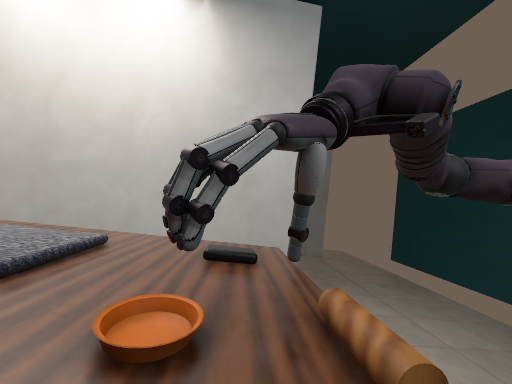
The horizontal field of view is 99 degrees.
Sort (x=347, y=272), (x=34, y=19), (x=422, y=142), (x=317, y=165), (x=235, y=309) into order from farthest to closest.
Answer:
1. (x=347, y=272)
2. (x=34, y=19)
3. (x=235, y=309)
4. (x=422, y=142)
5. (x=317, y=165)

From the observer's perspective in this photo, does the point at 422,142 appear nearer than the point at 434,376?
No

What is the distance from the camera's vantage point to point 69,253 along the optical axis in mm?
533

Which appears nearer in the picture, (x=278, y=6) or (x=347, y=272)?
(x=278, y=6)

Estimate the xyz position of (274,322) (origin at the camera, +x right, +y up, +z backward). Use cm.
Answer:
(3.0, -20.8, -34.9)

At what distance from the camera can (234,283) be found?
0.494 meters

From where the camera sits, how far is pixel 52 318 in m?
0.292

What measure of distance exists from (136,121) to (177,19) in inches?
40.98

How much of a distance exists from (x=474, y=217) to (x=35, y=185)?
5610 millimetres

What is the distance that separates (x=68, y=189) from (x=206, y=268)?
6.543 feet

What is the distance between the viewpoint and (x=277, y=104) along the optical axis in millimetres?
2125

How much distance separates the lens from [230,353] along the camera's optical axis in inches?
10.48

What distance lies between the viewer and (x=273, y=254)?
2.749 feet

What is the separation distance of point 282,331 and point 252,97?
6.877 ft

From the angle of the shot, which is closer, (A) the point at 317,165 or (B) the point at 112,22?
(A) the point at 317,165

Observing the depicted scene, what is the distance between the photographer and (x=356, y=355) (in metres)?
0.265

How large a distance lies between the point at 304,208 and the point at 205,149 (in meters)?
0.119

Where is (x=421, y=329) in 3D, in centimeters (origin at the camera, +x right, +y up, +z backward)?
(146.1, -121.4, -193.3)

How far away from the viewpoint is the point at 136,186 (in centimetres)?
195.0

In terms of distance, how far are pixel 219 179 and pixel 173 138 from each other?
205.2cm

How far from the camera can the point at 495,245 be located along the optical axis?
3168 mm

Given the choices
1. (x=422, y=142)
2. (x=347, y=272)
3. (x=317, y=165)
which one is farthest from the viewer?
(x=347, y=272)

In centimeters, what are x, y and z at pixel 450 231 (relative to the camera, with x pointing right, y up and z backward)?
(340.4, -69.1, -383.3)
